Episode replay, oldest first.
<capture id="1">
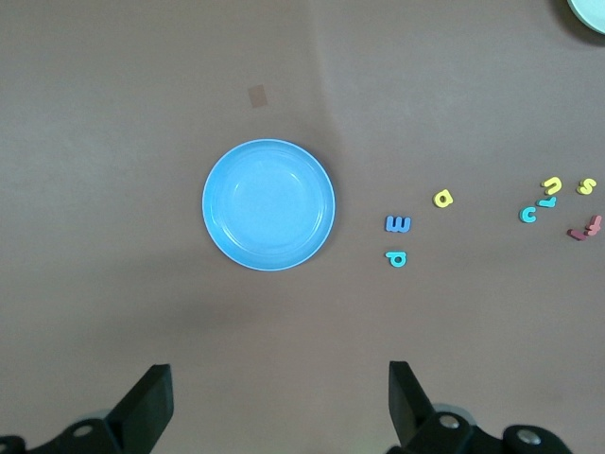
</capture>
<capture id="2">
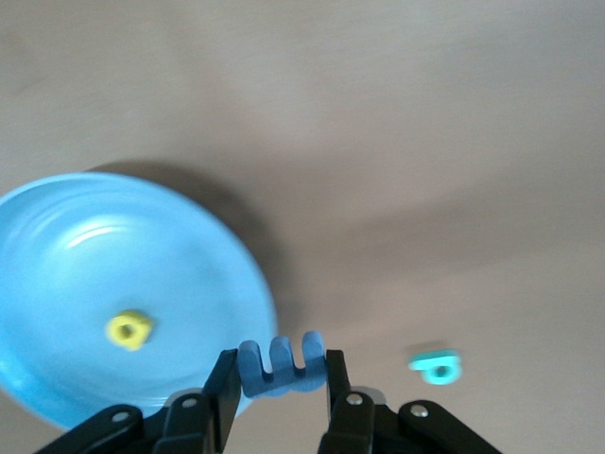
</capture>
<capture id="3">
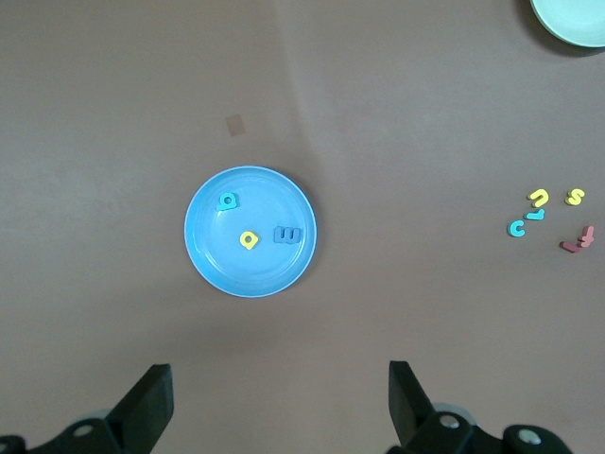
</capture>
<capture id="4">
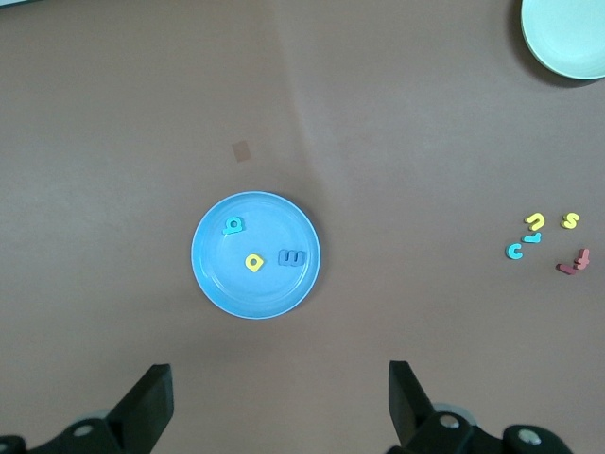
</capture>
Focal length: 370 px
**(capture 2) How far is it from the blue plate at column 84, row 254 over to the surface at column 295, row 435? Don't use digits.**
twenty-one centimetres

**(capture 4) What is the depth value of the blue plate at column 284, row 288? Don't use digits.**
fifty-eight centimetres

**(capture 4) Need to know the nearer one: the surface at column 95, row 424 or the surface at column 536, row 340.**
the surface at column 95, row 424

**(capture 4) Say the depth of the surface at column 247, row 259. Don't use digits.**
fifty-eight centimetres

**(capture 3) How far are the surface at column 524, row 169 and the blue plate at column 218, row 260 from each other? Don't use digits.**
forty-nine centimetres

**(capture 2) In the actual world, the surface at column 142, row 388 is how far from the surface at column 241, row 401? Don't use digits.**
nine centimetres

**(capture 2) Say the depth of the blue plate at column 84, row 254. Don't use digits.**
twenty-four centimetres

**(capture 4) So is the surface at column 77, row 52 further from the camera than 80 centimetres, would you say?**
no

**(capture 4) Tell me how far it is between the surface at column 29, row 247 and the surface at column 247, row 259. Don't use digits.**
thirty-six centimetres

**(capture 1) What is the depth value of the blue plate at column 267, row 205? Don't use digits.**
fifty-seven centimetres

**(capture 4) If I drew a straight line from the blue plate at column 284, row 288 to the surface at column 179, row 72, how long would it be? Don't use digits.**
thirty-seven centimetres

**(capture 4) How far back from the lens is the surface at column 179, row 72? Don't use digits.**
fifty-six centimetres

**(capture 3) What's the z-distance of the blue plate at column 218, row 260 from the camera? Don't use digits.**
fifty-seven centimetres

